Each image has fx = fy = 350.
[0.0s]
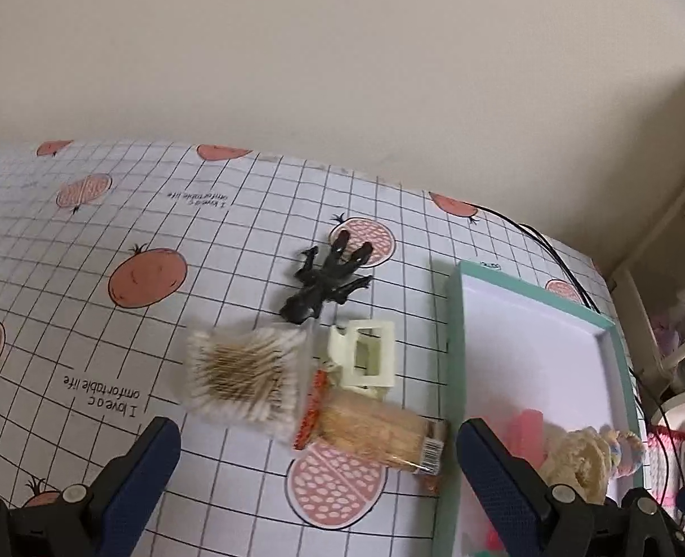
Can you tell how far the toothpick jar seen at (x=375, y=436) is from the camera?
18.5 cm.
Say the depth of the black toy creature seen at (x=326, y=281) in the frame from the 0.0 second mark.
25.6 cm.
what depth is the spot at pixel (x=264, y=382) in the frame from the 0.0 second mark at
19.3 cm.
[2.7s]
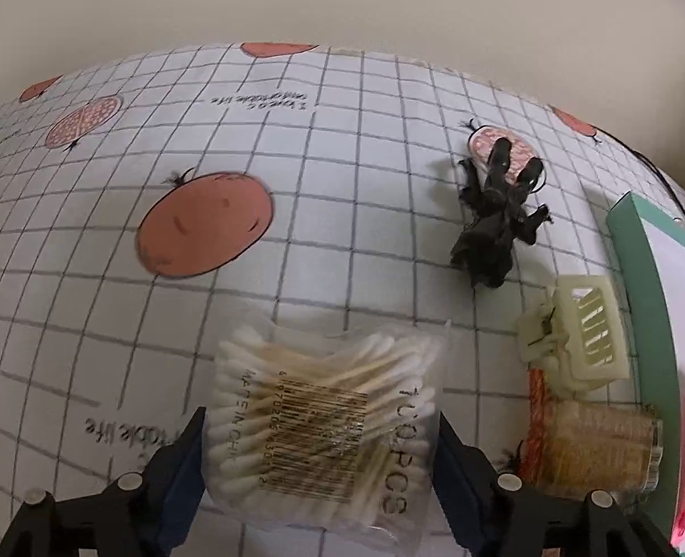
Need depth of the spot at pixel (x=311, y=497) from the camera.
7.9 cm.
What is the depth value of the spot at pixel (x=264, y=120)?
19.8 cm.
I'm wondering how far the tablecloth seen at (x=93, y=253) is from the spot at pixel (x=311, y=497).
15.3 cm.
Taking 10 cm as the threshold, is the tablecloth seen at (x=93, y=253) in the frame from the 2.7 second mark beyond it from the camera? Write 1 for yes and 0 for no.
1
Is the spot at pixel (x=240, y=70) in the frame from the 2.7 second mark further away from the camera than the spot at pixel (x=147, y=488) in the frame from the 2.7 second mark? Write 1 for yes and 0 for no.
1
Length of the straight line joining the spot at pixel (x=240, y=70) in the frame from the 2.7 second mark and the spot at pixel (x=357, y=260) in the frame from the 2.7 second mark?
19.7 cm.
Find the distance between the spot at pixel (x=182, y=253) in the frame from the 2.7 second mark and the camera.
14.7 cm.
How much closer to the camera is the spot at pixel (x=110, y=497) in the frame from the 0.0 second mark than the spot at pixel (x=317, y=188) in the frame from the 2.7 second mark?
11.9 cm.
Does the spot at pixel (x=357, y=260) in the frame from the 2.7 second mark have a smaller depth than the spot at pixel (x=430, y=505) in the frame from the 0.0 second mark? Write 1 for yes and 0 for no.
1
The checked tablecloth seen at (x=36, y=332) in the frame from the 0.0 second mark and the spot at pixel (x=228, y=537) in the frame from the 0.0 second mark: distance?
21.9 cm.
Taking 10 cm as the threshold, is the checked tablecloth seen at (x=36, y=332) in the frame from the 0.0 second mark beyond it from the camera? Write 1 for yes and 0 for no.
1
